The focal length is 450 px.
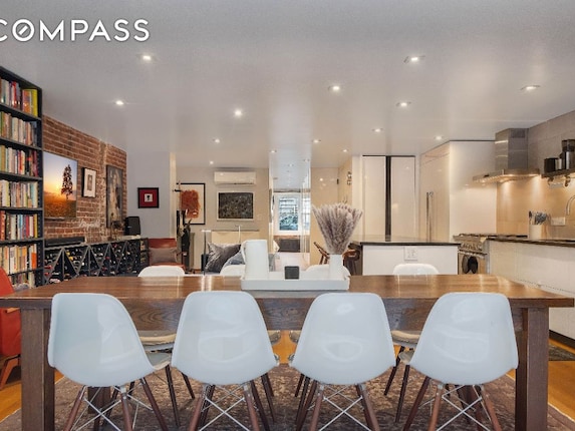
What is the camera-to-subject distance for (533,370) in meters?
2.04

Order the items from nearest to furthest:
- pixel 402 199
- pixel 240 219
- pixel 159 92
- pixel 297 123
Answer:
pixel 159 92, pixel 297 123, pixel 402 199, pixel 240 219

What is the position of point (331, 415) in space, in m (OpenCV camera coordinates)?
(0.25, 1.14, 2.56)

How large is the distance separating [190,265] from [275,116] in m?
5.66

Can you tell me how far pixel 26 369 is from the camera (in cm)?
204

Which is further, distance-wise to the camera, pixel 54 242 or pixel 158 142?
pixel 158 142

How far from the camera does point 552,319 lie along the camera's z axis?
431 cm

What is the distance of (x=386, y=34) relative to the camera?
2.92 meters

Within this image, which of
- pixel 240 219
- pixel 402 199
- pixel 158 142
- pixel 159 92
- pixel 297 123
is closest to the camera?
pixel 159 92

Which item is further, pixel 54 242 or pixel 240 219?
pixel 240 219

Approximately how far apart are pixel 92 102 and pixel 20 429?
3294mm

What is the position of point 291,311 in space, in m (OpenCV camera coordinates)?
(0.02, 0.43, 2.01)

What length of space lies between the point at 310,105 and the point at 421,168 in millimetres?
4208

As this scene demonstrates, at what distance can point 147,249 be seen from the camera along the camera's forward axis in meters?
7.53

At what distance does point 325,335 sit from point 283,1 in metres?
1.81

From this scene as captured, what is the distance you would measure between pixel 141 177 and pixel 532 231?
616 cm

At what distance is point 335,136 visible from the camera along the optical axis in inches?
256

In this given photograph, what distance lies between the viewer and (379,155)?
8315 millimetres

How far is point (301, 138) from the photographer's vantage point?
6581mm

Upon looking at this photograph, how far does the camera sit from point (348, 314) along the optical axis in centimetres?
182

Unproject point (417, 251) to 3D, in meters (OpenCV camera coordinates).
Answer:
(1.36, 0.37, 4.66)

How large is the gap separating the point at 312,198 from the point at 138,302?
8.67 meters
